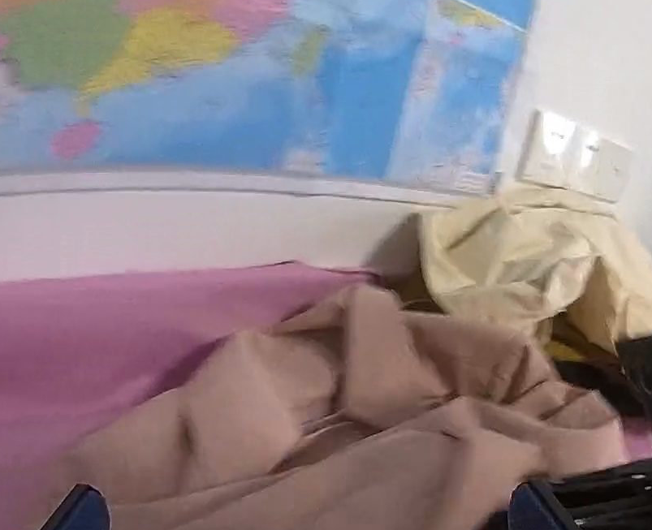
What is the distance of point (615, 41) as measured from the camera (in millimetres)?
514

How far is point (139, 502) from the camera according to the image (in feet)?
0.739

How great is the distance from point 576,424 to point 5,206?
46.3 cm

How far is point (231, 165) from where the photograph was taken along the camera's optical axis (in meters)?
0.384

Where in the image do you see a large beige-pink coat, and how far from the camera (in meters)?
(373,472), 0.256 meters

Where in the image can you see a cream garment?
(535, 261)

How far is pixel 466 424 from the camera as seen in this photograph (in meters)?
0.338

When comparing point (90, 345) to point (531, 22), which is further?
point (531, 22)

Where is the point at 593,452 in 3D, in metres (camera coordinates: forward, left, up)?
(0.315, -0.201, -0.131)

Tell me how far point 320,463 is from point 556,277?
0.262m

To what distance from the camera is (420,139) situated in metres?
0.455

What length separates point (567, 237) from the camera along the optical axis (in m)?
0.467

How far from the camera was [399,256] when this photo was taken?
1.661 ft

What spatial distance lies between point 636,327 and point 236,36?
16.99 inches

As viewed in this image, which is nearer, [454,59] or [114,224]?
[114,224]

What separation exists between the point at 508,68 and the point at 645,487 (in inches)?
16.13

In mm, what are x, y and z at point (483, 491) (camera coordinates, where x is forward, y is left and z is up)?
(229, -83, -114)

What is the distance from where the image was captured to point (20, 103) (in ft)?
0.936

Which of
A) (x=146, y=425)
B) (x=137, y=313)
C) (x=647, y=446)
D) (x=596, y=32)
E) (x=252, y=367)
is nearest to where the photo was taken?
(x=146, y=425)
